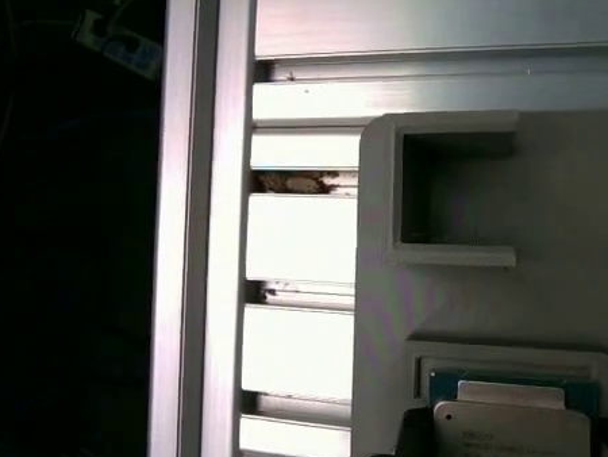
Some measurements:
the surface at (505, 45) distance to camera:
168 millimetres
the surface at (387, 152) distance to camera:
171 millimetres
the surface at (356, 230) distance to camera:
180 millimetres
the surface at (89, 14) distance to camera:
1142 millimetres
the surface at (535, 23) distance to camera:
166 millimetres
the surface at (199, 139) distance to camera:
198 millimetres
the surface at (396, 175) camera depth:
135 millimetres
